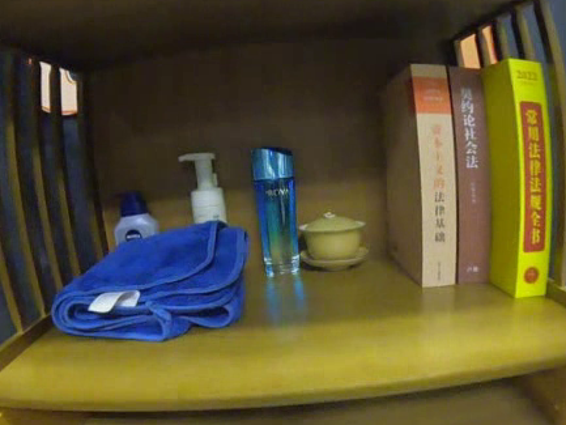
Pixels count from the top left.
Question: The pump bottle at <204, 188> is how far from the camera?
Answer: 0.570 metres.

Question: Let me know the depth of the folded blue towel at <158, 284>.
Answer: 0.381 metres.

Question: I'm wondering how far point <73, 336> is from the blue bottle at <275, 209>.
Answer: 0.301 metres.

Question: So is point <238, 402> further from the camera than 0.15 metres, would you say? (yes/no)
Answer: Yes.

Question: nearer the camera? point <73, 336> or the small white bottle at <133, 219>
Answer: Point <73, 336>.

